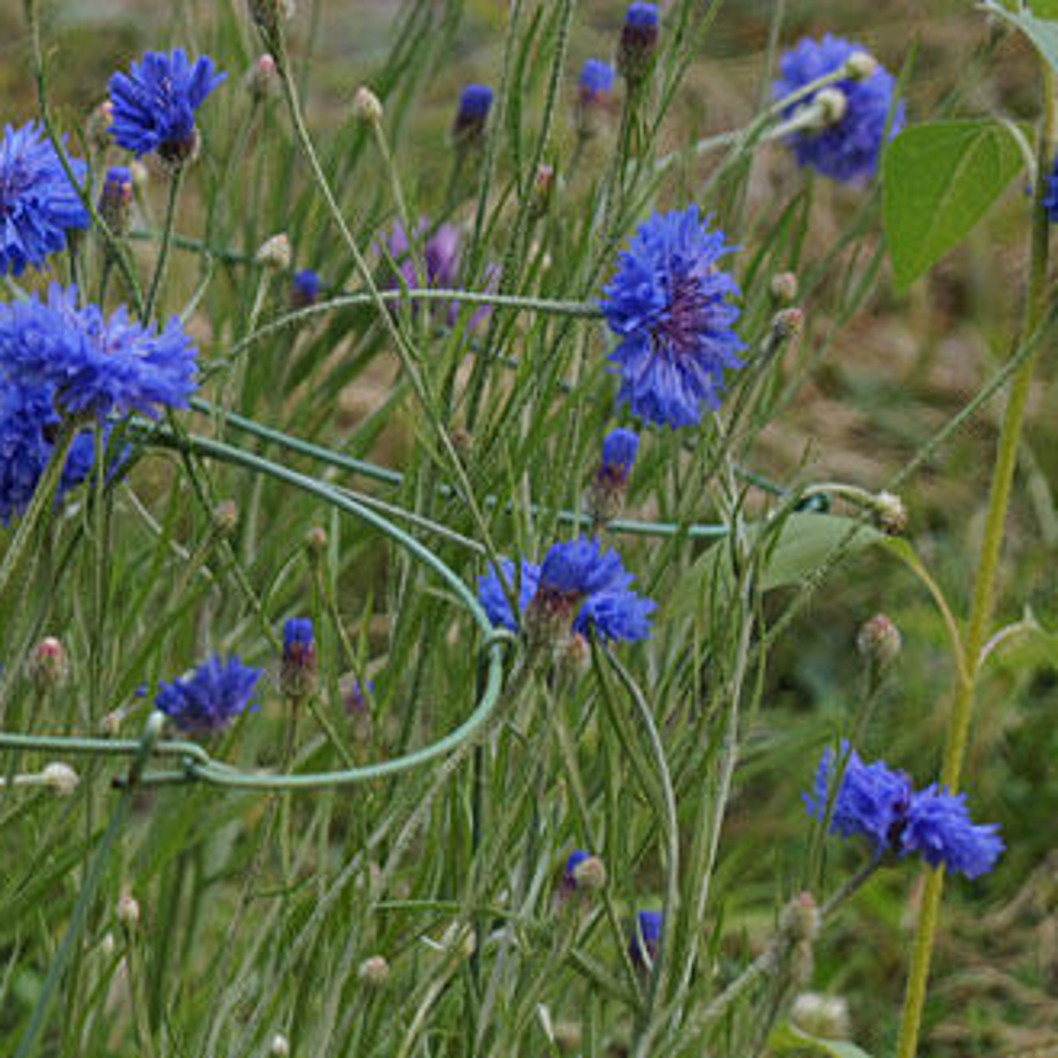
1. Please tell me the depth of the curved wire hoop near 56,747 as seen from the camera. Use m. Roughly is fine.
0.63 meters
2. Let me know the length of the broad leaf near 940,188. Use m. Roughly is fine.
0.07 meters
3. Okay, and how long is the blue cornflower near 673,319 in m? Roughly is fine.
0.04 meters
